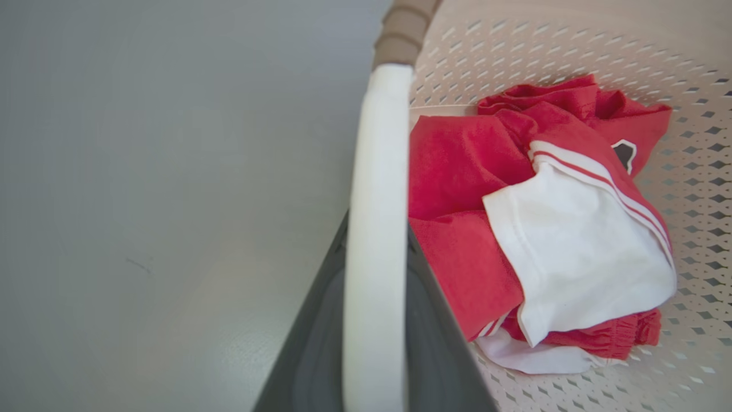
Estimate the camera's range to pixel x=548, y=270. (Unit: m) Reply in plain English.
Pixel x=548, y=270 lies at roughly 0.15m from the camera.
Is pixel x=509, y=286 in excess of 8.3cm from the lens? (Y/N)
Y
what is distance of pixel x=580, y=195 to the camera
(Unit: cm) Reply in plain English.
Pixel x=580, y=195 lies at roughly 15cm from the camera.
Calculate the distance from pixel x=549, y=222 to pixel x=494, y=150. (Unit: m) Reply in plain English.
The straight-line distance between pixel x=549, y=222 and pixel x=494, y=150 is 0.05m.
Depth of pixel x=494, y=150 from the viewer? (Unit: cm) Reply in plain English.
The estimated depth of pixel x=494, y=150 from the camera is 16cm.
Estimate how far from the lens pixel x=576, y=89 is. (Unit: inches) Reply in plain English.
From the lens, pixel x=576, y=89 is about 7in away.
